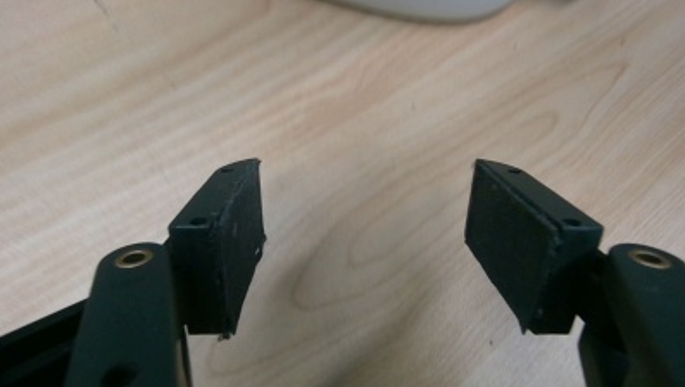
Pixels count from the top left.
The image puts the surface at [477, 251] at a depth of 11.9 cm.
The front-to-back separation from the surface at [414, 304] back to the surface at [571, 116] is 3.7 cm.
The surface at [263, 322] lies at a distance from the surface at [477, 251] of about 7.0 cm.
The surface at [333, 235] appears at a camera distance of 12.5 cm.
